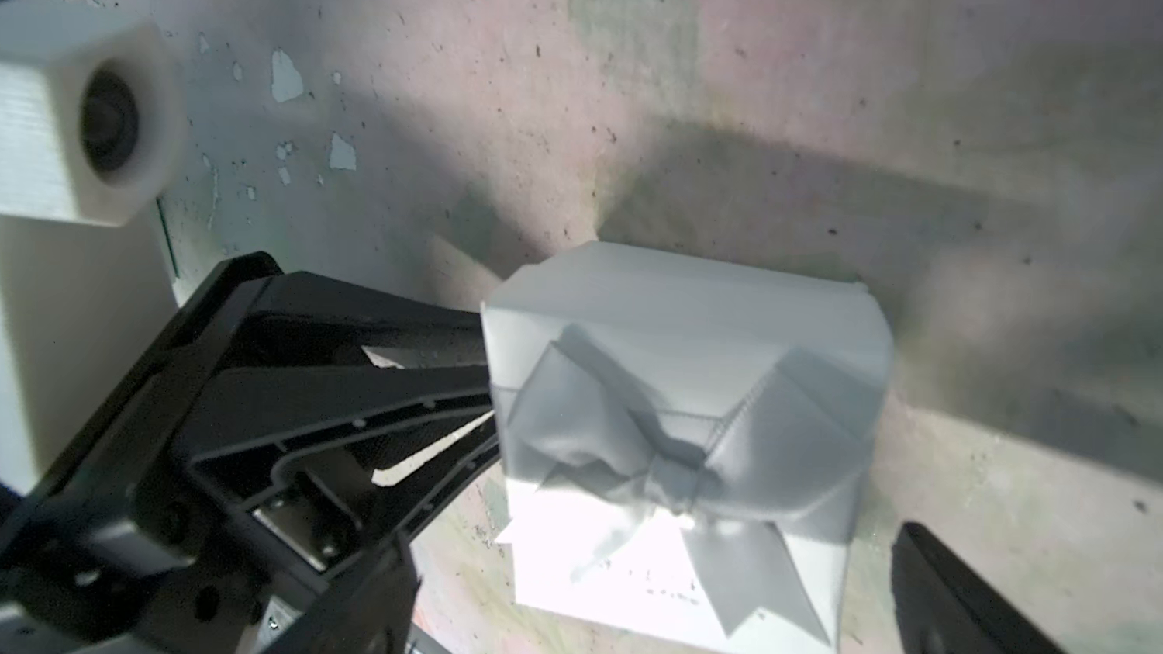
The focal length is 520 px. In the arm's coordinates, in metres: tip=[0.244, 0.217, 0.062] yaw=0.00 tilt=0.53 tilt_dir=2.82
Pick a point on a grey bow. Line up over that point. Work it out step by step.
Grey bow: pixel (676, 484)
Spot straight below the gripper: (655, 531)
Offset right in the image ≈ 0.004 m
Offset up in the image ≈ 0.011 m
Image right, in the arm's axes = (cos(yaw), sin(yaw)) = (cos(0.00), sin(0.00)) = (1.000, 0.000)
Image up, in the arm's axes = (-sin(yaw), cos(yaw)) = (0.000, 1.000)
Move = offset right · image right + offset up · image up = 0.004 · (1.000, 0.000) + 0.011 · (0.000, 1.000) = (0.004, 0.011) m
Target = tip + move = (0.244, 0.217) + (0.004, 0.011) = (0.248, 0.228) m
Length of the move = √(0.004² + 0.011²) = 0.012 m
Lined up already (within 0.02 m)? 0.012 < 0.02, so yes
